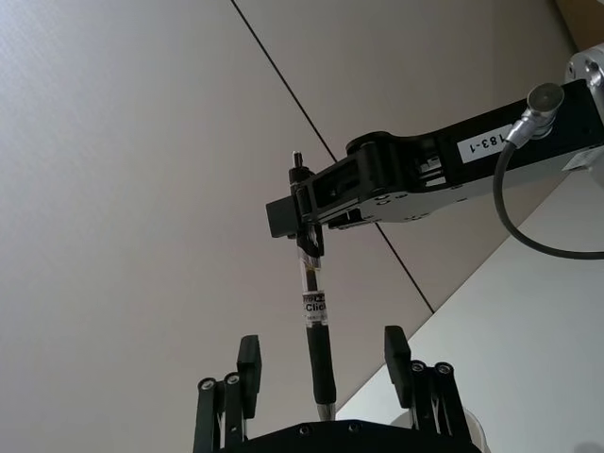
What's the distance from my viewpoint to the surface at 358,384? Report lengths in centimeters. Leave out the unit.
57.6
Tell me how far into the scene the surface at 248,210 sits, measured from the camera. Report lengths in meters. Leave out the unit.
0.516
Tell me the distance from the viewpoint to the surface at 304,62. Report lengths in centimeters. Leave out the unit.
53.0
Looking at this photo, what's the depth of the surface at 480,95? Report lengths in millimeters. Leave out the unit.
657
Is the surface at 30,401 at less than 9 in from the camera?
No.
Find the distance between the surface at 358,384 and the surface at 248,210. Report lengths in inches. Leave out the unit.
12.5
